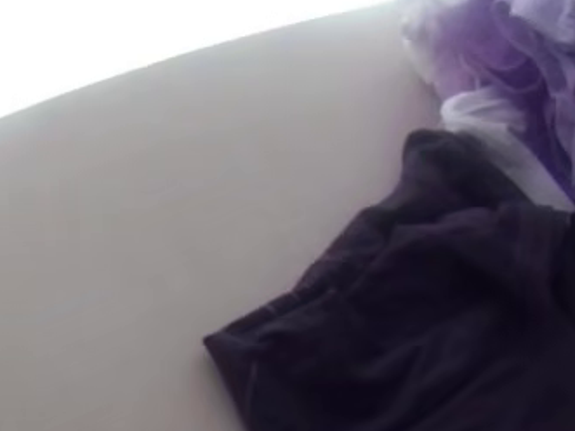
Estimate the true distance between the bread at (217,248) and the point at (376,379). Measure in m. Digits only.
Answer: not found
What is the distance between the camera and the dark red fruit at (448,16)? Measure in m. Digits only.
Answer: not in view
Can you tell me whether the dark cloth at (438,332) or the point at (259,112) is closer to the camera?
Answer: dark cloth at (438,332)
